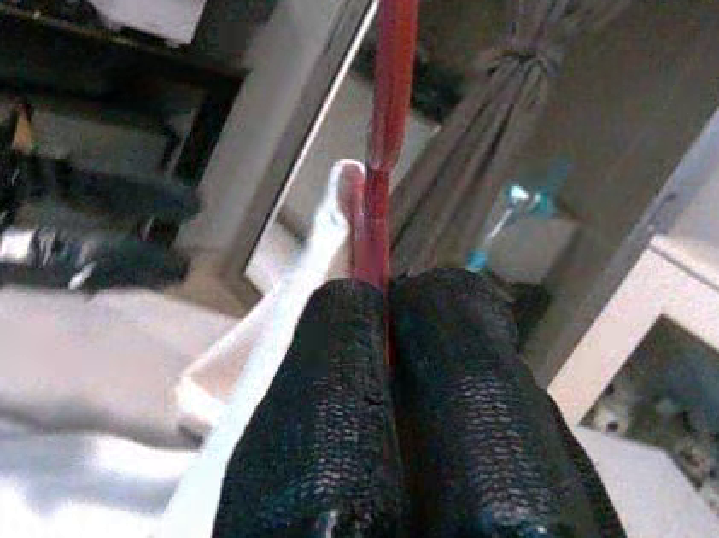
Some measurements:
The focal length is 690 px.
Estimate depth: point 434,388. (in m) Answer in a sentence. Point 434,388 has a depth from the camera of 0.070m.
Does point 661,381 fall at a range of less than 2m from the camera? Write 1 for yes and 0 for no. 1
depth check: point 105,532 vs point 38,253, which is farther
Answer in a sentence. Of point 105,532 and point 38,253, the one sitting further away is point 105,532.
am i right that point 608,332 is further from camera than point 91,439
Write 1 for yes and 0 for no. 1
Work out how far point 692,415 is from the camera's viewpoint. (in m) Answer in a sentence. From the viewpoint of this photo, point 692,415 is 0.924m away.
Point 91,439 is how far from point 661,381 in m? Answer in a sentence. The estimated distance from point 91,439 to point 661,381 is 0.788m.
